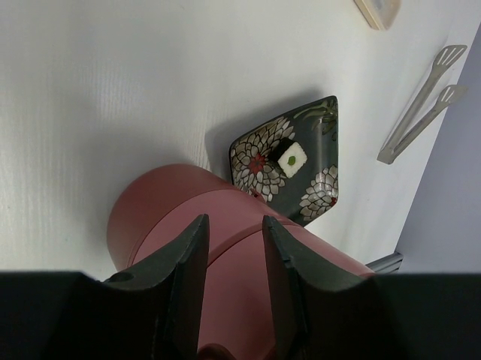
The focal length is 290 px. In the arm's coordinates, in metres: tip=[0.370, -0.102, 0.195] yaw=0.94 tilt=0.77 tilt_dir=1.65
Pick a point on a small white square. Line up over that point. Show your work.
Small white square: at (293, 159)
Spot straight below the gripper: (128, 142)
Offset right in the picture ~ 0.201 m
Offset up in the picture ~ -0.045 m
Picture right, in the arm's axes = (cos(yaw), sin(yaw)) = (cos(0.94), sin(0.94)) = (0.590, 0.808)
Picture up, in the arm's axes = (-sin(yaw), cos(yaw)) = (-0.808, 0.590)
Move = offset right * picture right + offset up * picture up = 0.201 * (0.590, 0.808) + (-0.045) * (-0.808, 0.590) = (0.155, 0.136) m
Goal = tip + move = (0.370, -0.102) + (0.155, 0.136) = (0.525, 0.034) m
Distance to move = sqrt(0.155**2 + 0.136**2) = 0.206 m
Lined up already (within 0.02 m)? 0.206 >= 0.02, so no
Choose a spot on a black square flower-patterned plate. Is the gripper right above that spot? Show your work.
Black square flower-patterned plate: at (303, 196)
Spot straight below the gripper: (128, 142)
Offset right in the picture ~ 0.255 m
Offset up in the picture ~ -0.123 m
Picture right, in the arm's axes = (cos(yaw), sin(yaw)) = (cos(0.94), sin(0.94)) = (0.590, 0.808)
Picture up, in the arm's axes = (-sin(yaw), cos(yaw)) = (-0.808, 0.590)
Move = offset right * picture right + offset up * picture up = 0.255 * (0.590, 0.808) + (-0.123) * (-0.808, 0.590) = (0.250, 0.133) m
Goal = tip + move = (0.370, -0.102) + (0.250, 0.133) = (0.620, 0.031) m
Distance to move = sqrt(0.250**2 + 0.133**2) = 0.283 m
Lined up (within 0.02 m)? 0.283 >= 0.02, so no
